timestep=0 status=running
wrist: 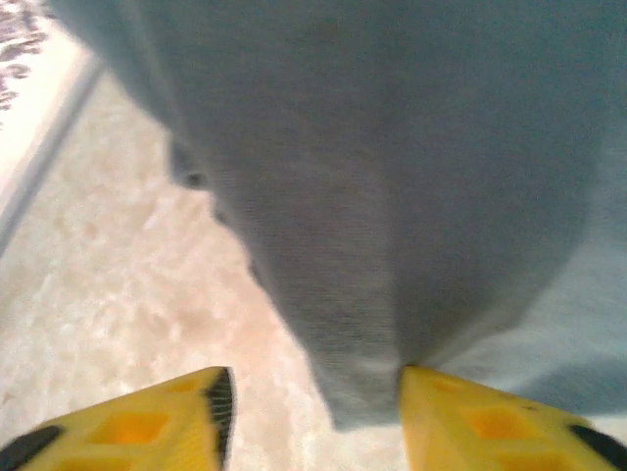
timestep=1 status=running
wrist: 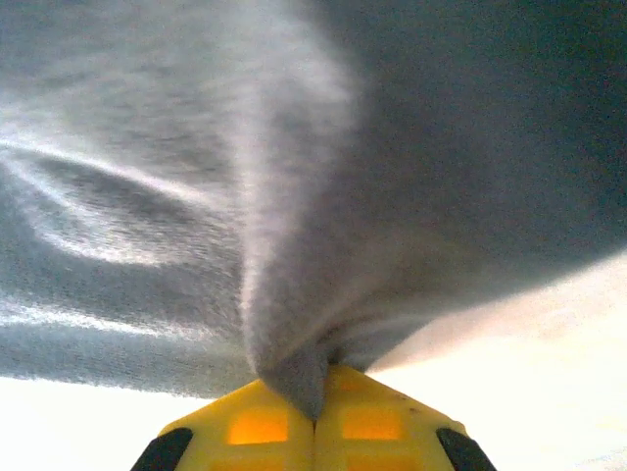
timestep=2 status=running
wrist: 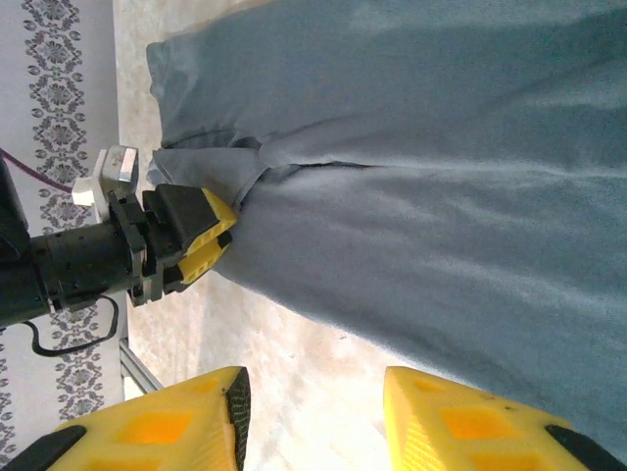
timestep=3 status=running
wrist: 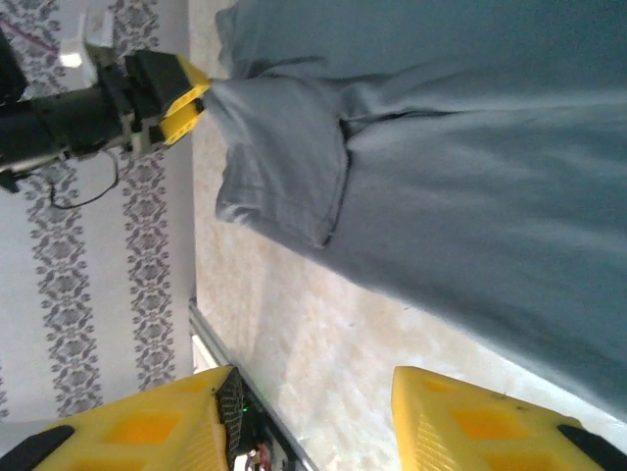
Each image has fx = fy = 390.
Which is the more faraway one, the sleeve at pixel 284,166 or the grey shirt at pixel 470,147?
the sleeve
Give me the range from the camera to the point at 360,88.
0.268 meters
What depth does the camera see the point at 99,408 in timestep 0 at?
0.070 meters
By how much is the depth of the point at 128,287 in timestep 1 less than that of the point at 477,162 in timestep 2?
0.115 meters
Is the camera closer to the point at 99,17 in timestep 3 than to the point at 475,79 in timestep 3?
no
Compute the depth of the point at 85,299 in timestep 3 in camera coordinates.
0.648 meters
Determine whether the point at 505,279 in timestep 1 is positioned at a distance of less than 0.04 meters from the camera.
no
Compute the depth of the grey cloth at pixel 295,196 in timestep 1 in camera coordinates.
0.066 meters
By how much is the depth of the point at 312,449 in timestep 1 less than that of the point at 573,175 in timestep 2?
0.107 meters
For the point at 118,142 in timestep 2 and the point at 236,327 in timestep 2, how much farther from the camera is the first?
0.246 meters
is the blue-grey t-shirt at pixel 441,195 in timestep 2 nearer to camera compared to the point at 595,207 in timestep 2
no
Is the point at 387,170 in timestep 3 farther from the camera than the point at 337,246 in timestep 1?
yes
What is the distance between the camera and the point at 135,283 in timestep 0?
0.332 meters
